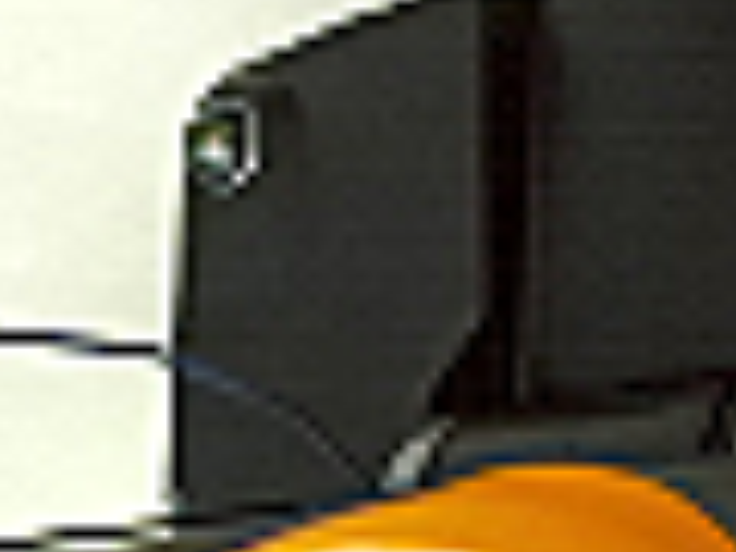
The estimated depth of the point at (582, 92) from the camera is 56.8cm.
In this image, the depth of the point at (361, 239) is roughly 60.0cm.
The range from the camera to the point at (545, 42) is 59.0cm.
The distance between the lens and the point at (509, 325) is 54.0cm.
